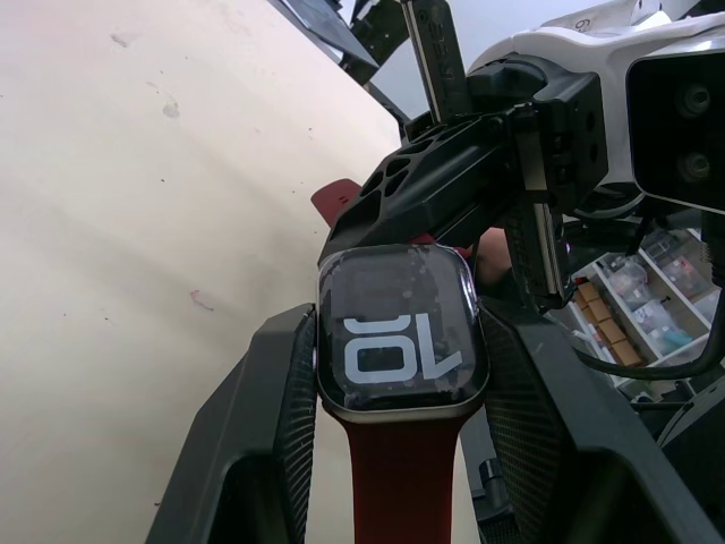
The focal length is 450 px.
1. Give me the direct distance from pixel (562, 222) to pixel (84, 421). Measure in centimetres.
Roughly 16 cm.
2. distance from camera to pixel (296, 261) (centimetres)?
That's 22 cm.
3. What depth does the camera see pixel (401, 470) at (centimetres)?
About 9 cm.
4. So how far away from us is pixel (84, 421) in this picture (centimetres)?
About 11 cm.
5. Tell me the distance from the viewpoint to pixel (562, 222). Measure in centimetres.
About 15 cm from the camera.
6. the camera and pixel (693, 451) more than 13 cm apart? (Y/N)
Y
